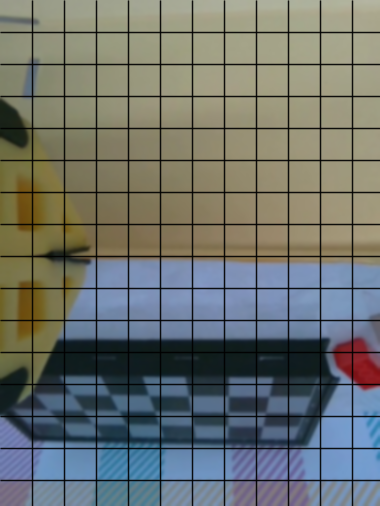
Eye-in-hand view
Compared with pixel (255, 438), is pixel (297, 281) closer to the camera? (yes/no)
Yes
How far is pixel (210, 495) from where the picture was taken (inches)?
16.4 inches
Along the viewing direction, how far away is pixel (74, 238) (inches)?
3.2 inches
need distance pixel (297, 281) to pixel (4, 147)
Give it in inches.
10.1 inches
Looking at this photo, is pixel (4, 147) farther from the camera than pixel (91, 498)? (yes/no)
No
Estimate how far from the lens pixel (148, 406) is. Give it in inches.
14.5 inches
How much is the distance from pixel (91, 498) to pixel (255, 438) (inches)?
8.6 inches
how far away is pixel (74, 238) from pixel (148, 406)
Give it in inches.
13.0 inches
